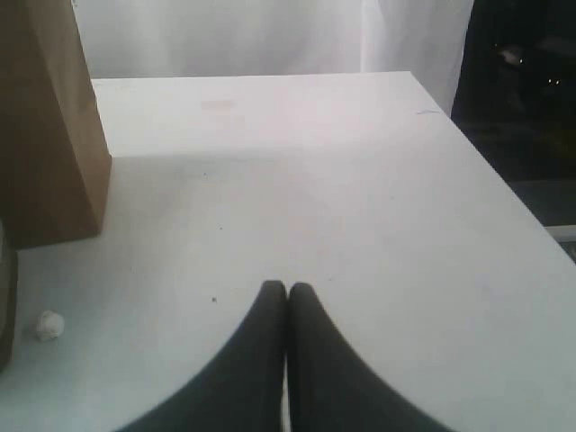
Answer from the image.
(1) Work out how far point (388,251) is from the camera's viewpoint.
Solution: 15.0 inches
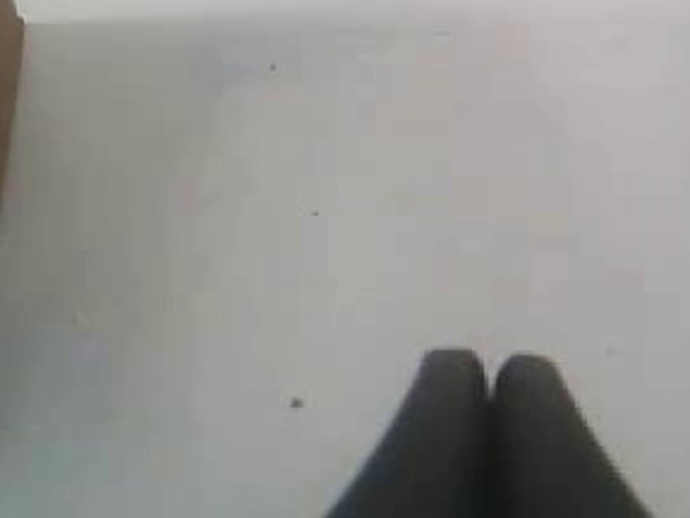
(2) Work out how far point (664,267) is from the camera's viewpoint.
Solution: 14.8 inches
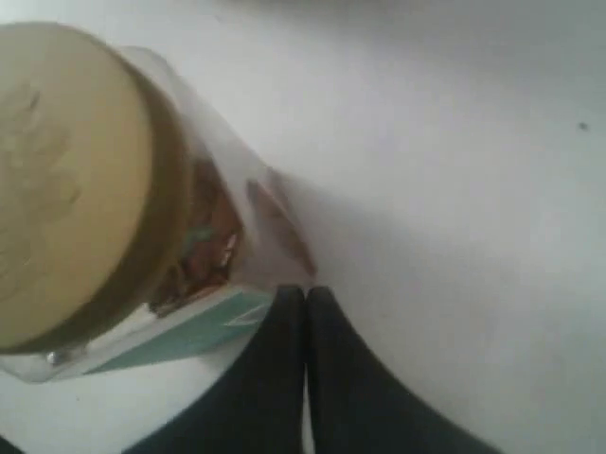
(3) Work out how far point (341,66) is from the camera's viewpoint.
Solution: 11.8 inches
